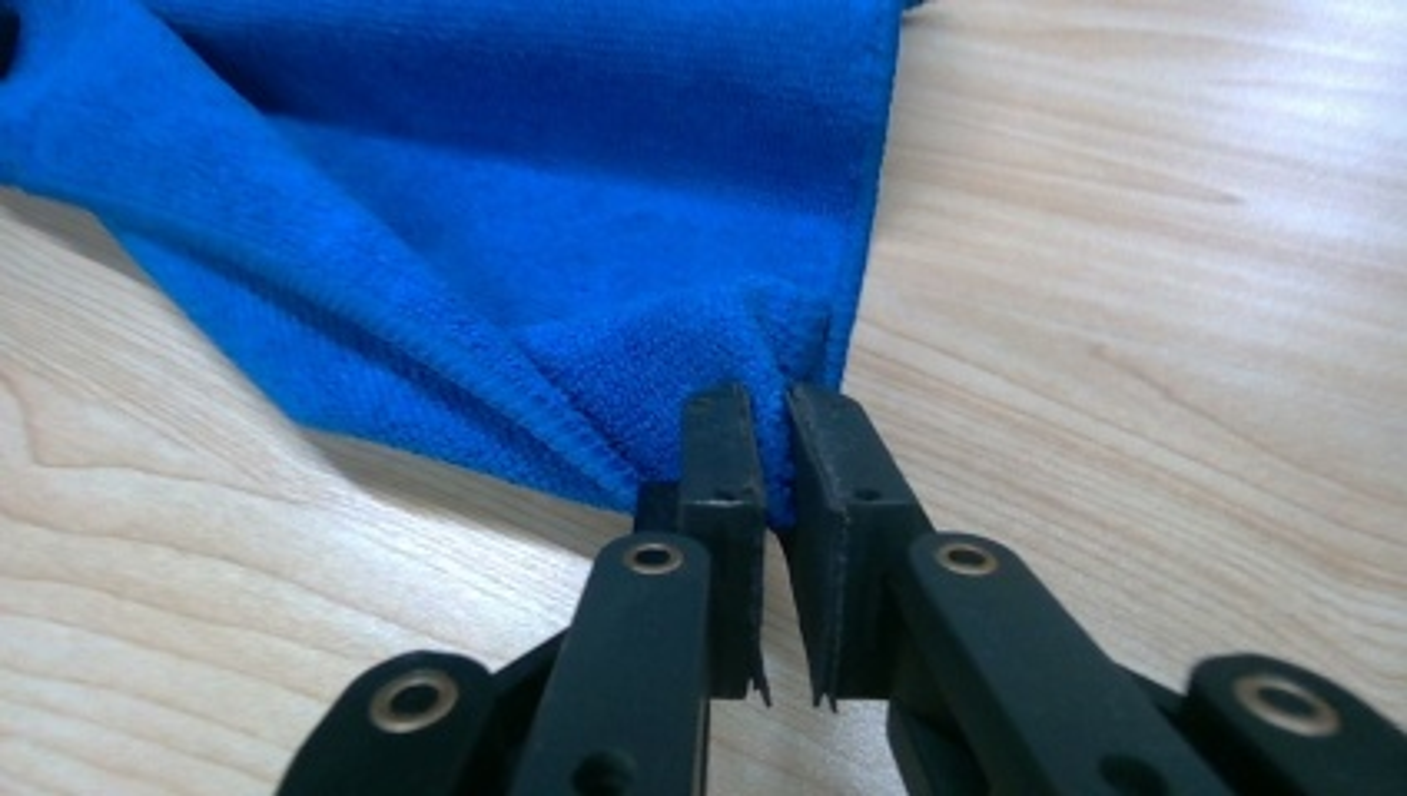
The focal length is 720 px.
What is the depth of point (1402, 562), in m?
0.12
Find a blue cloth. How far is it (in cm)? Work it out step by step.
Location: (496, 210)
Edges: (137, 260), (864, 260)
Size in pixels = 864 − 137 = 727 px
Actual size ≈ 16.6 cm
Depth = focal length × actual size ÷ size in pixels = 720 × 16.6 ÷ 727 = 16.4 cm
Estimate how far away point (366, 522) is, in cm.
13.5
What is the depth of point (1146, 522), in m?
0.13
